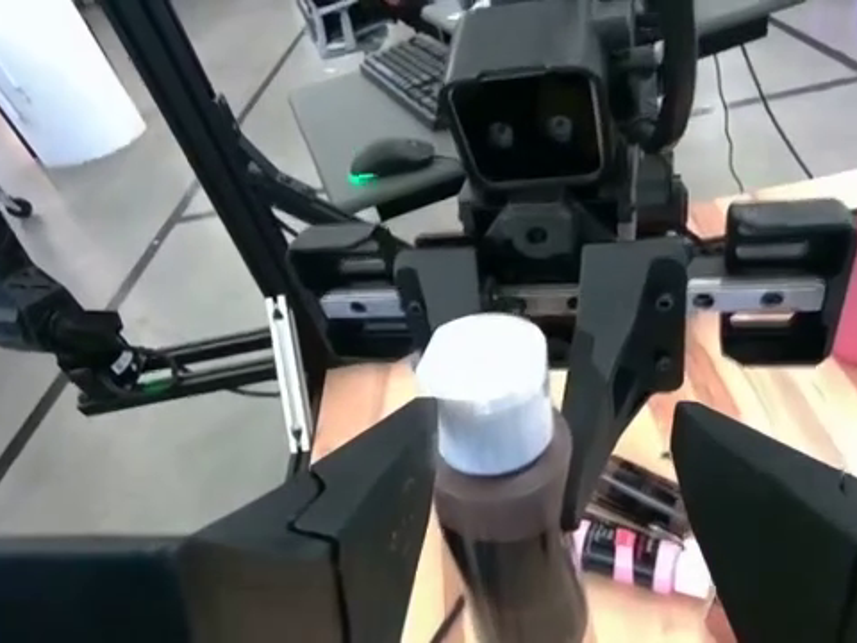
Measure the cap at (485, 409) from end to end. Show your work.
True size ≈ 3.2 cm
Edge pixels: (477, 315), (491, 474)
Size in pixels = sqrt((491 - 477)^2 + (474 - 315)^2) = 160 px
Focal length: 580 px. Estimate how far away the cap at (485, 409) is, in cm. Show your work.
Depth = focal length * true size / size in pixels = 580 * 3.2 / 160 = 11.6 cm
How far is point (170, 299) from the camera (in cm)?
235.5
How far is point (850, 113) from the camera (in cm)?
261.9
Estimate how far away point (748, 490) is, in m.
0.08
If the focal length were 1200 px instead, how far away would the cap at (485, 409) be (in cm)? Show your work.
Depth = focal length * true size / size in pixels = 1200 * 3.2 / 160 = 24.0 cm
